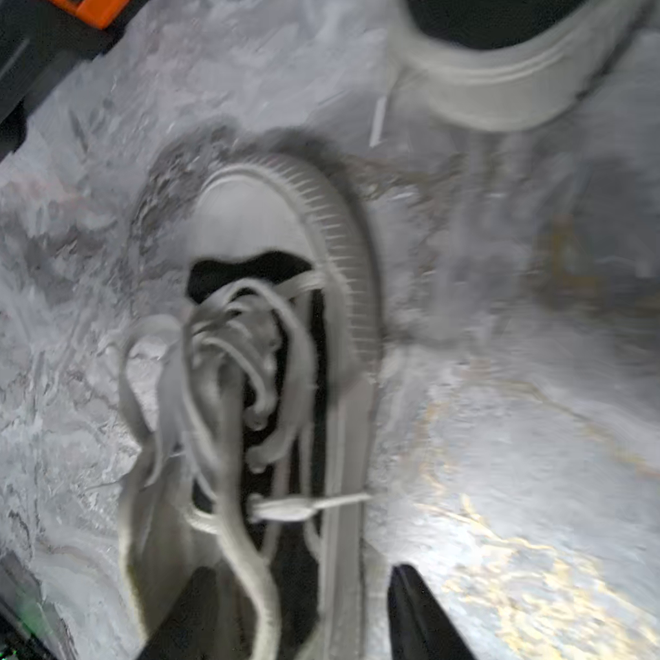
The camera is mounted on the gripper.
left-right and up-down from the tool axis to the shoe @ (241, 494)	Left 23 mm, down 20 mm.
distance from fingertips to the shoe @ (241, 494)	57 mm.
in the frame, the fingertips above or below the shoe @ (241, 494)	Below.
